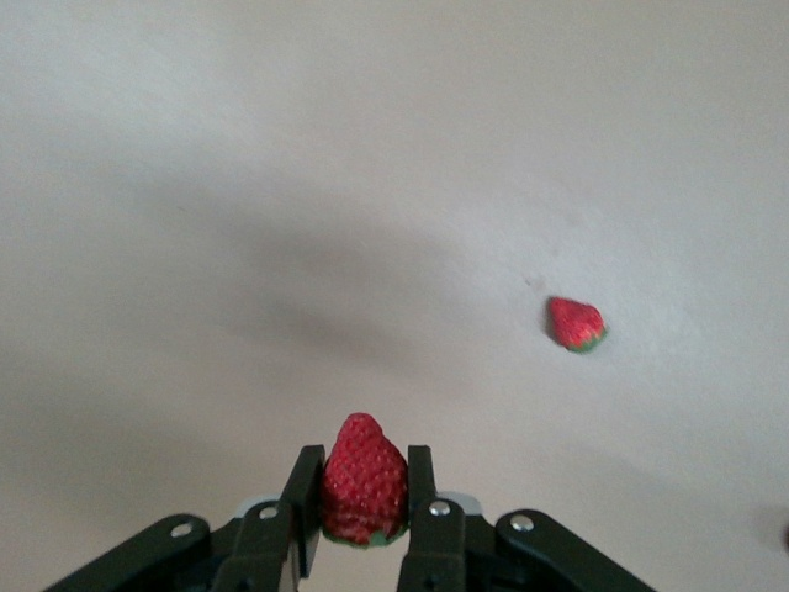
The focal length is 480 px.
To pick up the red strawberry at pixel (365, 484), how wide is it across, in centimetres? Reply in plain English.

The width of the red strawberry at pixel (365, 484) is 2.5 centimetres.

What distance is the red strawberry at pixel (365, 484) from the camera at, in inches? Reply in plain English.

The z-distance from the camera to the red strawberry at pixel (365, 484) is 5.3 inches.

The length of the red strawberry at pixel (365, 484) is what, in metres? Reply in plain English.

The length of the red strawberry at pixel (365, 484) is about 0.040 metres.

